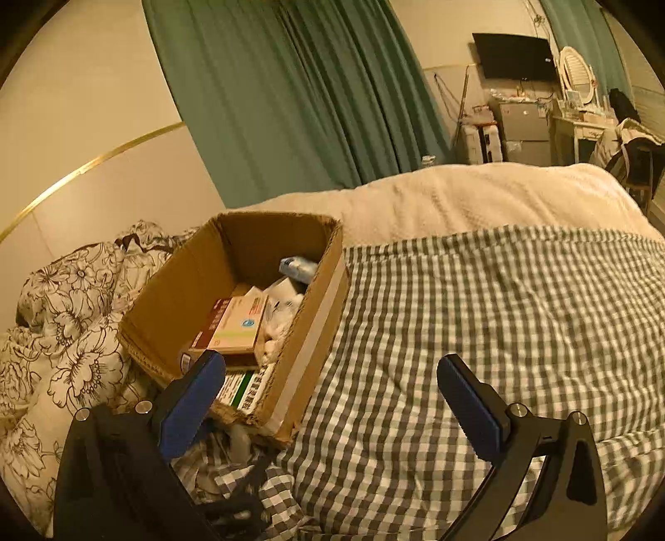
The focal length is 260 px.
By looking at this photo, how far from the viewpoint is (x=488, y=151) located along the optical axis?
4.599ft

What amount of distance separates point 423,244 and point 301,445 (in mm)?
365

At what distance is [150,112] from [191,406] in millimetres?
1099

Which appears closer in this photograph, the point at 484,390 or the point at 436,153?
the point at 484,390

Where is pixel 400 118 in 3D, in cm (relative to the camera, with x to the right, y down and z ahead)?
(59.7, -139.8, 186.5)

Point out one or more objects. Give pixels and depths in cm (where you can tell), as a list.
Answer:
- checked blanket [478,333]: 28.3 cm
- pale medicine carton [239,327]: 24.6 cm
- flowered quilt [71,328]

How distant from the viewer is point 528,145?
1.262 m

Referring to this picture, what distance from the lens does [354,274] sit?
46.8cm

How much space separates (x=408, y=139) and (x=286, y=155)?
1.166 m

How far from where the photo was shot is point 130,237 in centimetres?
41.2

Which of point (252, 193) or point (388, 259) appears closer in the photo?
point (388, 259)

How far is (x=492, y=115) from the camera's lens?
1306 millimetres

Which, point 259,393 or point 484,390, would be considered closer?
point 484,390

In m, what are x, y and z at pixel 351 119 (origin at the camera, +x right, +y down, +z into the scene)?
(0.183, -1.467, 2.036)

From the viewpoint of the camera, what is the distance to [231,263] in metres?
0.446

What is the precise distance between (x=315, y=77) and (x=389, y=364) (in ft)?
8.057

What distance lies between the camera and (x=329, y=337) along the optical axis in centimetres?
33.7

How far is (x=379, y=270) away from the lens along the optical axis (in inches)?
17.60
